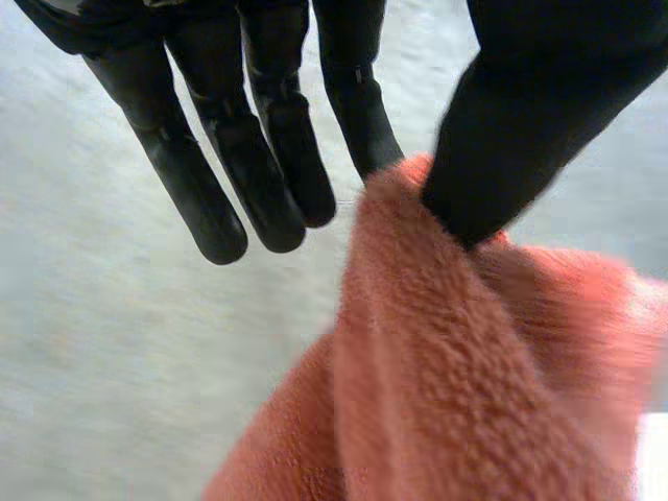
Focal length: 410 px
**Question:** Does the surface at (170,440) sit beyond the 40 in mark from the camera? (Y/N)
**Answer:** N

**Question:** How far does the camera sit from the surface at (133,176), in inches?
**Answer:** approx. 23.4 in

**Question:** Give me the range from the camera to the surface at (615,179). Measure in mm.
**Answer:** approx. 1052 mm

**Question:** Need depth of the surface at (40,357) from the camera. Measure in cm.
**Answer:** approx. 48.9 cm

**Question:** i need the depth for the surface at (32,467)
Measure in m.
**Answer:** approx. 0.456 m

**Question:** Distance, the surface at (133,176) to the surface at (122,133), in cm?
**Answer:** approx. 7.3 cm

